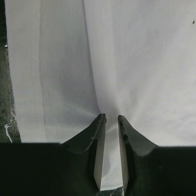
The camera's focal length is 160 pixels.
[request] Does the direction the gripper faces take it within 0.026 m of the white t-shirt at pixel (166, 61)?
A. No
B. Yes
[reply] A.
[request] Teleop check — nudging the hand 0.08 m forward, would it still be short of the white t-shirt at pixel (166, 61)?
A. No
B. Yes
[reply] A.
